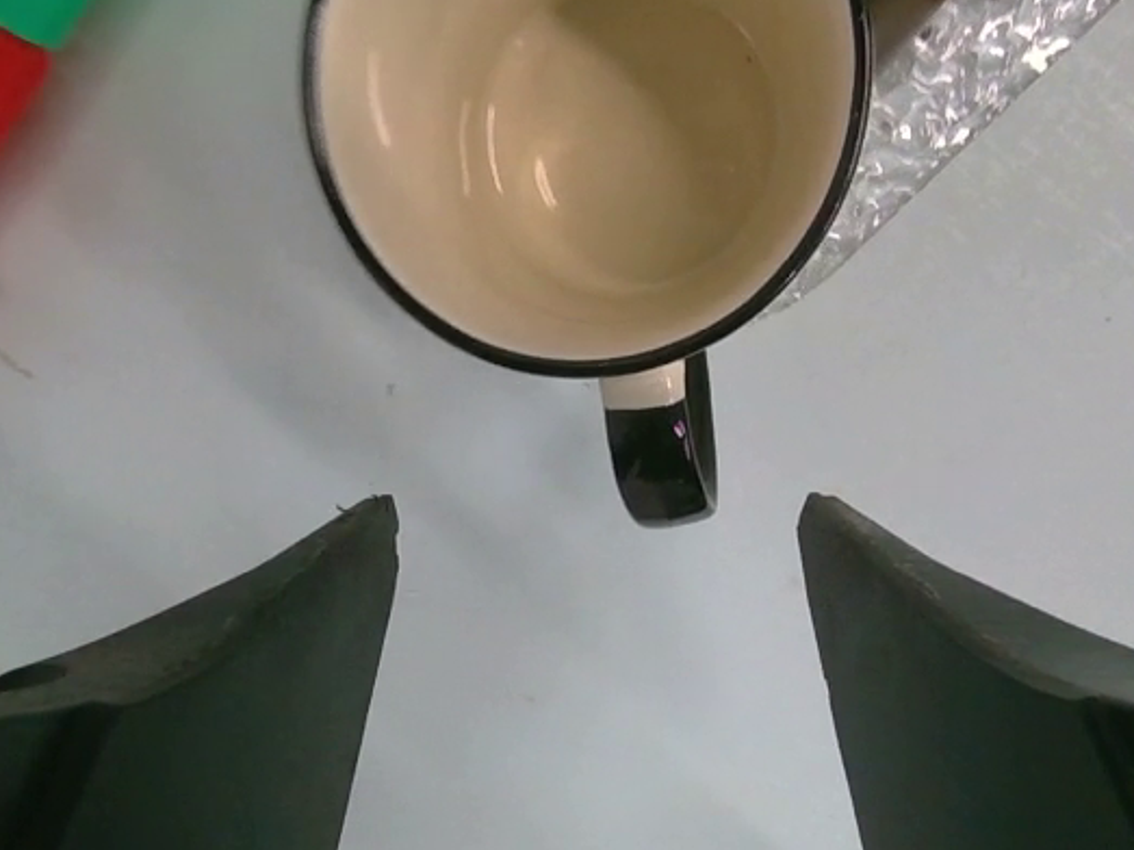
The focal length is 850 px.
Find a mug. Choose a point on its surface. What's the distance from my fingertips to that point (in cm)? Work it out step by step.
Where the fingertips would meet: pixel (595, 507), depth ≈ 14.9 cm
Mug: pixel (588, 107), depth ≈ 20.3 cm
Ahead = object depth - fingertip depth = 20.3 - 14.9 = 5.4 cm
Right of the fingertips ≈ -0.2 cm
Down from the fingertips ≈ -8.9 cm
Straight-line distance = sqrt(ahead^2 + right^2 + down^2) = sqrt(5.4^2 + (-0.2)^2 + (-8.9)^2) = 10.4 cm
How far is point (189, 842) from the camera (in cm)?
7.7
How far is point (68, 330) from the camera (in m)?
0.25
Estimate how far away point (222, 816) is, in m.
0.08
